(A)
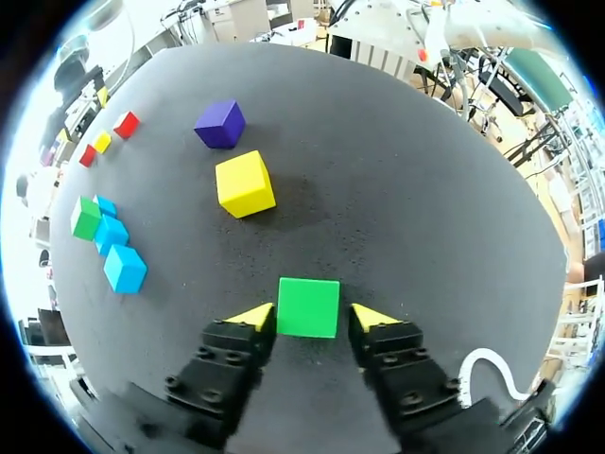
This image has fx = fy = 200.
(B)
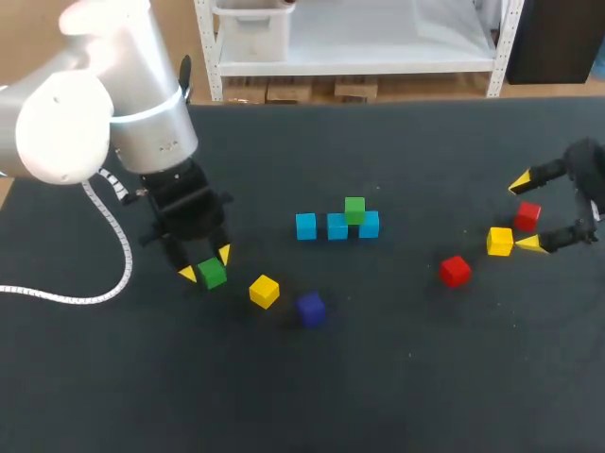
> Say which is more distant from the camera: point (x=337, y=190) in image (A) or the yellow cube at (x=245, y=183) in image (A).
Point (x=337, y=190) in image (A)
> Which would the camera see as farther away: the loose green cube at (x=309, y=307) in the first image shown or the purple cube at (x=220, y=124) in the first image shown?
The purple cube
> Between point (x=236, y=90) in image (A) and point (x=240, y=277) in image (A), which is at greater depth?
Point (x=236, y=90) in image (A)
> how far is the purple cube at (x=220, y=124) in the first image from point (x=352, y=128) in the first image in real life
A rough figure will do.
Approximately 11 centimetres
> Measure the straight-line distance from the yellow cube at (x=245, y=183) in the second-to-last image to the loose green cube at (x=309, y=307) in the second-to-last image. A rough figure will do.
Approximately 8 centimetres
